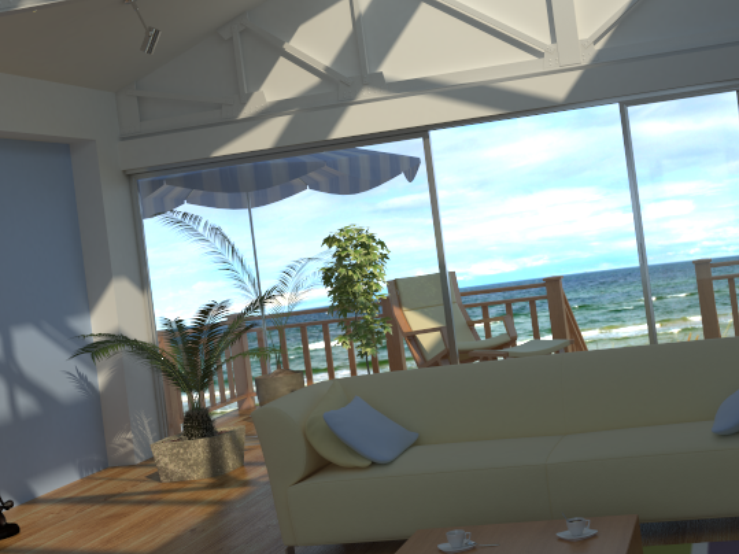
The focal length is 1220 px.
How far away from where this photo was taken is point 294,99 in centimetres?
824

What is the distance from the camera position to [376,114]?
26.3 feet

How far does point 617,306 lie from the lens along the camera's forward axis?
14214 mm

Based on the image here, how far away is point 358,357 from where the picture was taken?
27.2 ft

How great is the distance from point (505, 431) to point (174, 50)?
419 cm

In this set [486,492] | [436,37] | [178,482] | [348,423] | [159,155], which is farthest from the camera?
[159,155]

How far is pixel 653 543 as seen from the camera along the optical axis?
460cm

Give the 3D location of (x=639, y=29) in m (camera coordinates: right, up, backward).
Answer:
(1.72, 1.58, -7.60)

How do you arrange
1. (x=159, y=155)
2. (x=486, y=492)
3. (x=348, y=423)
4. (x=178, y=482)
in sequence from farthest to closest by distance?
(x=159, y=155) > (x=178, y=482) > (x=348, y=423) > (x=486, y=492)

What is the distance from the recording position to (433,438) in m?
5.51

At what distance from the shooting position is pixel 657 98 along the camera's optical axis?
7539mm

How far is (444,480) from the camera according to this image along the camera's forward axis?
15.9 feet

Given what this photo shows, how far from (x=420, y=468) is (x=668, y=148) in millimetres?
3506

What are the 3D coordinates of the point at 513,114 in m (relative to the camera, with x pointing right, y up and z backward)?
(0.93, 1.05, -7.80)

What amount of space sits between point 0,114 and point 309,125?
198 centimetres

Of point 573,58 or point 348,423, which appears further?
point 573,58

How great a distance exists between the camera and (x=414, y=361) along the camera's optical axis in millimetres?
8178

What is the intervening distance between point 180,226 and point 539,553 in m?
5.23

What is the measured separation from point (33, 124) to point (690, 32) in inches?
163

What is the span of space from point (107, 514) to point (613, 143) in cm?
903

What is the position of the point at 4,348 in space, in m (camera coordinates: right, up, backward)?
(-2.16, -0.42, -7.41)

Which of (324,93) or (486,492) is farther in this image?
(324,93)

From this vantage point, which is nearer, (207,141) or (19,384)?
(19,384)
